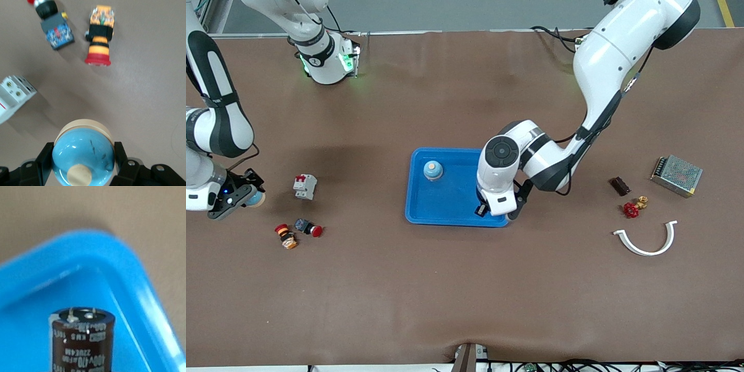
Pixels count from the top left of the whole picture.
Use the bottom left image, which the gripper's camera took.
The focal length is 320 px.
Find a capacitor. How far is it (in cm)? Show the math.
Location: (81, 365)
Opposite edges: (51, 364), (111, 365)
Size in the image = sqrt((111 - 51)^2 + (365 - 364)^2) = 60 px
True size ≈ 2.7 cm
Distance from the camera = focal length * true size / size in the image = 320 * 2.7 / 60 = 14.4 cm
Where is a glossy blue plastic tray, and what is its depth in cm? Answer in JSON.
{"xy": [158, 320], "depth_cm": 18.6}
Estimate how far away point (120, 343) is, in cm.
22.0
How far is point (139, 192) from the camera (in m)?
0.206
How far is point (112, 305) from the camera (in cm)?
21.5
